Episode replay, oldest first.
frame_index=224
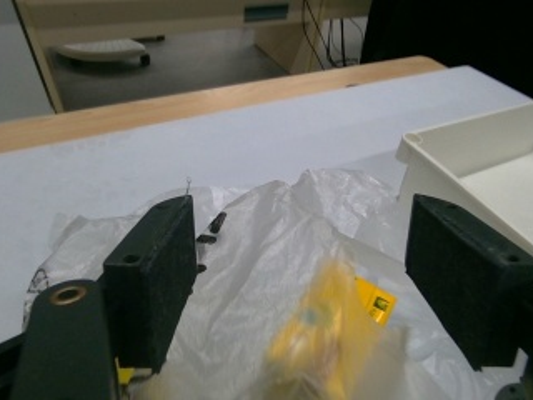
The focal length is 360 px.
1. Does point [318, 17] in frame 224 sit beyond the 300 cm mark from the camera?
no
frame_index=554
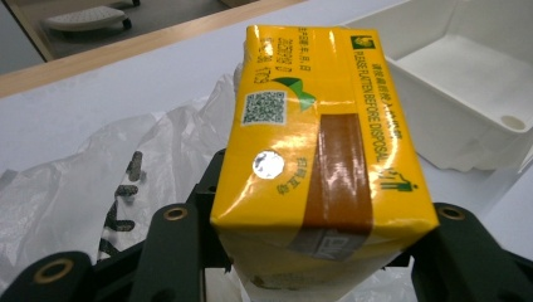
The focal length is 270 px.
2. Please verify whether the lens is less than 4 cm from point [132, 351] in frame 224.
no
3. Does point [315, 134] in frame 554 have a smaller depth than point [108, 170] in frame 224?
yes
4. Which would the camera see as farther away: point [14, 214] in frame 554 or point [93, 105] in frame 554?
point [93, 105] in frame 554
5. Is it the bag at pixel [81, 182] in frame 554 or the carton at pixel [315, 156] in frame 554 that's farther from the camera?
the bag
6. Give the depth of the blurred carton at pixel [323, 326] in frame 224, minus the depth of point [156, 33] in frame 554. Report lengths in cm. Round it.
-30 cm
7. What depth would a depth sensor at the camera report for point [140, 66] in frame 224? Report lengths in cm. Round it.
roughly 182 cm
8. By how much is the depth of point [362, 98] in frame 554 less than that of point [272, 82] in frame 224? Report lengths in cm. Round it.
52 cm
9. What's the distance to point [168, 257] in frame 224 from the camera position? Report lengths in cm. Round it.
roughly 8 cm
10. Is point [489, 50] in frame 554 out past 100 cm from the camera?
no
